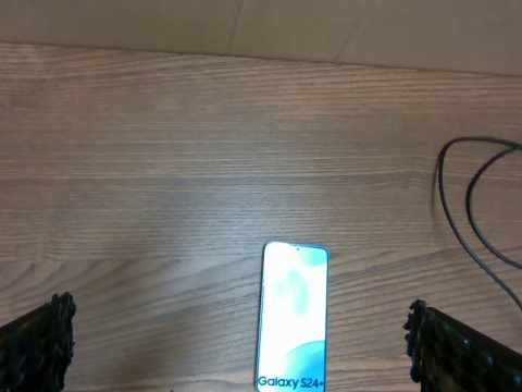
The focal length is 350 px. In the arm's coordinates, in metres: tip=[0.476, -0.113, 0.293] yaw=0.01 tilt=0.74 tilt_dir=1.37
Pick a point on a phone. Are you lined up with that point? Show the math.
Phone: at (290, 369)
Going straight down, the gripper lands at: (188, 299)
Error right in the picture ≈ 0.111 m
Error up in the picture ≈ -0.071 m
Picture right, in the arm's axes = (cos(yaw), sin(yaw)) = (cos(0.01), sin(0.01)) = (1.000, 0.010)
Picture up, in the arm's axes = (-sin(yaw), cos(yaw)) = (-0.010, 1.000)
Move = error right × picture right + error up × picture up = 0.111 × (1.000, 0.010) + (-0.071) × (-0.010, 1.000) = (0.112, -0.070) m
Goal = tip + move = (0.476, -0.113) + (0.112, -0.070) = (0.588, -0.183) m
Distance to move = √(0.112² + (-0.070)²) = 0.132 m
Lined up (within 0.02 m)? 0.132 ≥ 0.02, so no
